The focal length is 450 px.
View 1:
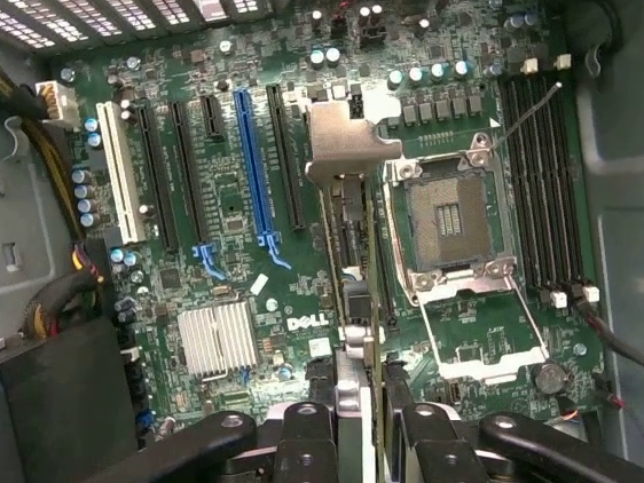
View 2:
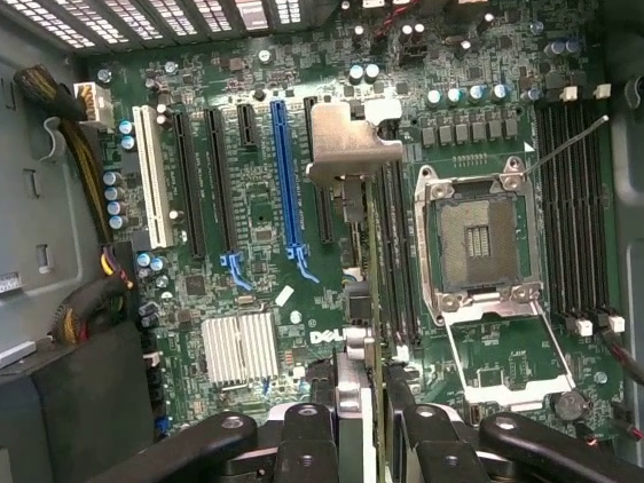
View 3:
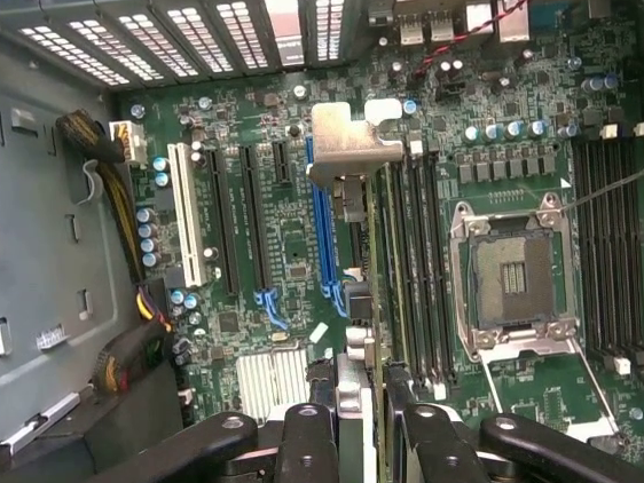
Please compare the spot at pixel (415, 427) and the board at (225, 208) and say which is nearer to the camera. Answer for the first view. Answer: spot at pixel (415, 427)
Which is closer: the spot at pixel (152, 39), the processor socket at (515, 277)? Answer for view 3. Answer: spot at pixel (152, 39)
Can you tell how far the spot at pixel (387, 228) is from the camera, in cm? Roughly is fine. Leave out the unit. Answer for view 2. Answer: 28
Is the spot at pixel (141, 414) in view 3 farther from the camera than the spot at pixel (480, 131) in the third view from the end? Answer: No
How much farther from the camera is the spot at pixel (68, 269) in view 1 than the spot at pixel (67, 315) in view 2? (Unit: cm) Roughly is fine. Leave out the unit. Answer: 6
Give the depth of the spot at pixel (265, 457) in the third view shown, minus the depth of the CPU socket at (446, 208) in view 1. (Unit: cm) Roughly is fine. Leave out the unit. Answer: -19
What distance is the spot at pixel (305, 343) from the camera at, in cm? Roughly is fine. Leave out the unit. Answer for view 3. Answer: 29
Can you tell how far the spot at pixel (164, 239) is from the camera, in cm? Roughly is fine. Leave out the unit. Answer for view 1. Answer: 28
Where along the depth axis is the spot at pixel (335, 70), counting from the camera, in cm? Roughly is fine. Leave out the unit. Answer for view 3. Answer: 28
